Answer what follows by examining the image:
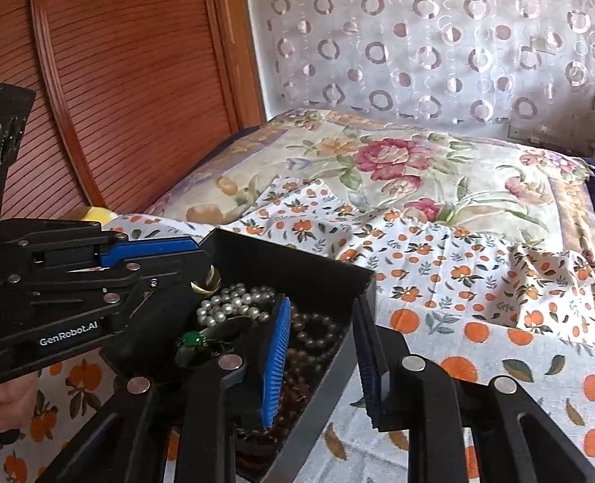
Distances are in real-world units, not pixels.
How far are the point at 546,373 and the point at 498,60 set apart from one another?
183.6 cm

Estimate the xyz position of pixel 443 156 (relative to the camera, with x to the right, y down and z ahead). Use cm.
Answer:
(48.8, -28.4, 90.9)

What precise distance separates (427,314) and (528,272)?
1.381 feet

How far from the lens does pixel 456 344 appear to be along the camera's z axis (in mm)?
175

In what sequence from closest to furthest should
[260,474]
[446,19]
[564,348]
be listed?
[260,474], [564,348], [446,19]

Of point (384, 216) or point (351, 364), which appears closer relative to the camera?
point (351, 364)

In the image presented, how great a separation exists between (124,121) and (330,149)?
2.356ft

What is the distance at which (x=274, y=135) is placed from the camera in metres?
1.14

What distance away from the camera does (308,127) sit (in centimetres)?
118.3

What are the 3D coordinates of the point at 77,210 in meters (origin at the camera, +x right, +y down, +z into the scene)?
(-0.476, -0.060, 0.530)

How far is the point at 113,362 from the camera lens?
151mm

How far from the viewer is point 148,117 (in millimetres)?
877

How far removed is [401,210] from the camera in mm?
725

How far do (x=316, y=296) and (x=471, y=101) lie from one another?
6.088 feet

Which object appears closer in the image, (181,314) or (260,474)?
(260,474)

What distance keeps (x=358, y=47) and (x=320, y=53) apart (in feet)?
0.89

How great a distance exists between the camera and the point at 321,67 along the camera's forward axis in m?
1.81

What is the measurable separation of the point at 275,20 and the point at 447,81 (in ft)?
4.02

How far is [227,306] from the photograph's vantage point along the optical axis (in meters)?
0.20

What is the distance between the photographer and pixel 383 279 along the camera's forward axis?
1.872ft

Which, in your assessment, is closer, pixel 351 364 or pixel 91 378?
pixel 351 364

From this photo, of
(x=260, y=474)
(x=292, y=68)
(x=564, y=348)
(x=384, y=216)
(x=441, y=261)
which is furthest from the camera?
(x=292, y=68)

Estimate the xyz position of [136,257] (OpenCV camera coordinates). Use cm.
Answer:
(-8.7, 0.9, 14.8)
